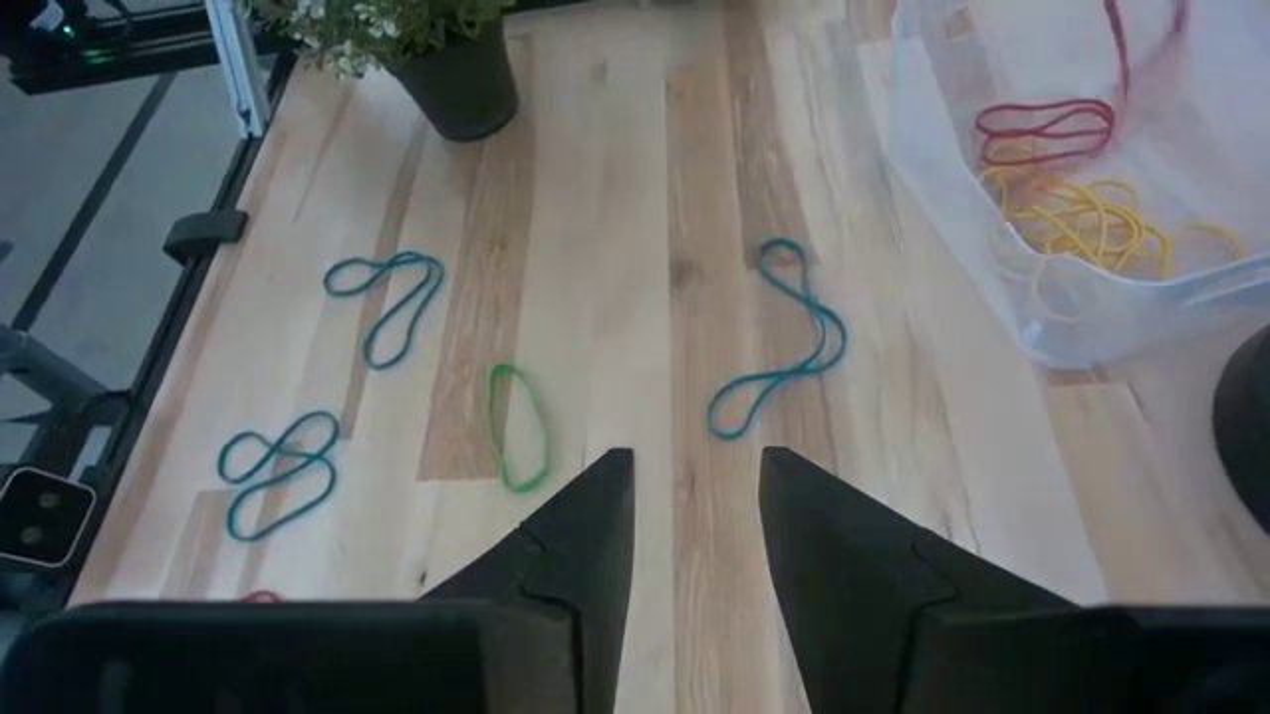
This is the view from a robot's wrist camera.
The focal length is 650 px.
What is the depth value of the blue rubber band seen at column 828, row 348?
In camera coordinates, the blue rubber band seen at column 828, row 348 has a depth of 13.0 inches.
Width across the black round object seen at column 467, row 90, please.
The black round object seen at column 467, row 90 is roughly 2.5 inches across.
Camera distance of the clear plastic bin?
In this image, the depth of the clear plastic bin is roughly 14.0 inches.
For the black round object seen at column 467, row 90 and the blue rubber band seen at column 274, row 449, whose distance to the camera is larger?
Of the pair the black round object seen at column 467, row 90 and the blue rubber band seen at column 274, row 449, the one farther out is the black round object.
